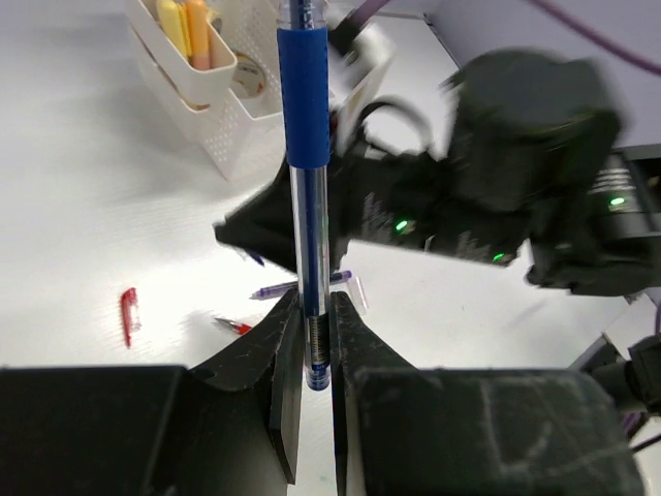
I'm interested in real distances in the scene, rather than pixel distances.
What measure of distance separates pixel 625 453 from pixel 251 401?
0.155 feet

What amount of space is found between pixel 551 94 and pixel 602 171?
0.159ft

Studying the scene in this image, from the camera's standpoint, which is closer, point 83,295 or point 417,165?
point 417,165

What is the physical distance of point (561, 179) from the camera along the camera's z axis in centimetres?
19.1

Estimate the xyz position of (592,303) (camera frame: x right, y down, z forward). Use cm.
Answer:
(42.0, 8.0, 65.0)

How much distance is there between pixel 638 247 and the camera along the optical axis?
0.21 metres

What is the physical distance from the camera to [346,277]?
1.497ft

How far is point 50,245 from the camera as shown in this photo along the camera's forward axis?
34.1 centimetres

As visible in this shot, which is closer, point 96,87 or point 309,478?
point 309,478

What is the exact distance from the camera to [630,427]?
1.814ft

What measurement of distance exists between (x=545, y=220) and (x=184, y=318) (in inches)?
11.68

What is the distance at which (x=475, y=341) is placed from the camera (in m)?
0.50

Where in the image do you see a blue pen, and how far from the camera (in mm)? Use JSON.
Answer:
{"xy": [308, 155], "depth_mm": 92}

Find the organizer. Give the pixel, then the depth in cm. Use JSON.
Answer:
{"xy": [196, 103], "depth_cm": 36.4}

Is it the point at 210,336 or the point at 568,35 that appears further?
the point at 568,35

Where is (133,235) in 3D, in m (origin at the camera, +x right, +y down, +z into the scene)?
(-0.187, -0.018, 0.376)

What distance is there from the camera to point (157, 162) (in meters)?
0.42

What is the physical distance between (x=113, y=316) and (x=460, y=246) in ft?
0.93

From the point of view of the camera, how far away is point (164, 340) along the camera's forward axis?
345mm
